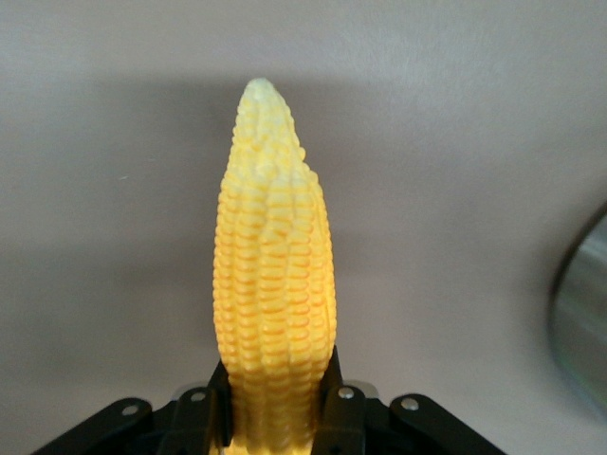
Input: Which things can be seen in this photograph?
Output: An ear of corn, black gripper fingers, a plain grey surface and part of a rounded, shiny object are visible.
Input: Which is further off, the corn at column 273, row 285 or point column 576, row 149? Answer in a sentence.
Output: Of the pair the corn at column 273, row 285 and point column 576, row 149, the one farther out is point column 576, row 149.
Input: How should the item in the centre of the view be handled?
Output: Grip it gently but firmly, without crushing it.
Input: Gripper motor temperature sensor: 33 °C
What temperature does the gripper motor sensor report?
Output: 33 °C
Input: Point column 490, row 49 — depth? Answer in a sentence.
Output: From the lens, point column 490, row 49 is about 20.3 cm away.
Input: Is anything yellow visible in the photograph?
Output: Yes, there is.
